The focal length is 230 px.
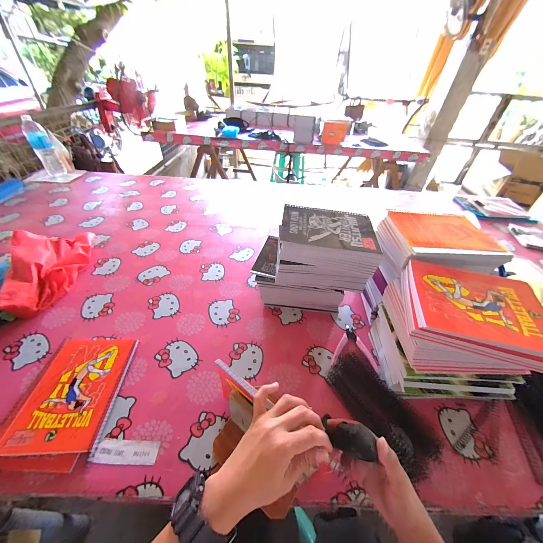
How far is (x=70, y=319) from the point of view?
0.556m

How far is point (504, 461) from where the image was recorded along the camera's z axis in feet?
1.290

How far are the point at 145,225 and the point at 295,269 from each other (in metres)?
0.671

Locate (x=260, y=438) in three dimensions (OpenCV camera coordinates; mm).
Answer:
(-12, 186, 255)

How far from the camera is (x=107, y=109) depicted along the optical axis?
4.769 feet

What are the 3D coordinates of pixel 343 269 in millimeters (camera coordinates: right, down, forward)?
(151, -5, 482)

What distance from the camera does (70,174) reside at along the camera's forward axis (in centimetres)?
119.5

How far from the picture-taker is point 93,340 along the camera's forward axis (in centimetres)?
51.0

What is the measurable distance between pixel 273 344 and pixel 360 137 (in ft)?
7.529

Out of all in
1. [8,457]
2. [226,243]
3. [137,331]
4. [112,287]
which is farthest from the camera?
[226,243]

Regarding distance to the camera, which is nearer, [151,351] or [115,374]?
[115,374]

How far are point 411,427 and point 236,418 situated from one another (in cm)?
32.0

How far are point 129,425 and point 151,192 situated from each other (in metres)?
0.981

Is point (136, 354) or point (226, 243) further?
point (226, 243)

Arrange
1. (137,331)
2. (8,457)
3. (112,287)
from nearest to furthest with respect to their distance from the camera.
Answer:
(8,457) → (137,331) → (112,287)

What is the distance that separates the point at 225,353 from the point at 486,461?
0.504 m

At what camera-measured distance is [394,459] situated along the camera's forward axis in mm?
267

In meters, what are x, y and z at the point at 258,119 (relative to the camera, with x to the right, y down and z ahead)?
(-0.130, -1.515, 2.295)

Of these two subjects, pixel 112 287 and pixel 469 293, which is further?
pixel 112 287

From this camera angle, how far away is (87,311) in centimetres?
57.4

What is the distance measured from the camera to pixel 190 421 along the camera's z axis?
41.3 cm

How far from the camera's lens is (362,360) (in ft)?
1.664

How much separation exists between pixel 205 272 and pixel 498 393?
707 mm
